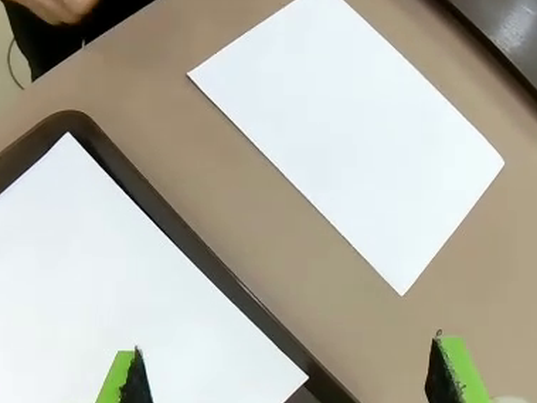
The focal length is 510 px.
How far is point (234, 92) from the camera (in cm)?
49.1
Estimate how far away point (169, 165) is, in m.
0.46
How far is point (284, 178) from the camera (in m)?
0.48
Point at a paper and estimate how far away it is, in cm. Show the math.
Location: (383, 155)
Endpoints: (258, 26), (454, 229)
Span in the image = sqrt((454 - 258)**2 + (229 - 26)**2) = 282 px
True span ~ 29.6 cm
Depth = focal length * true span / span in the image = 510 * 29.6 / 282 = 53.5 cm
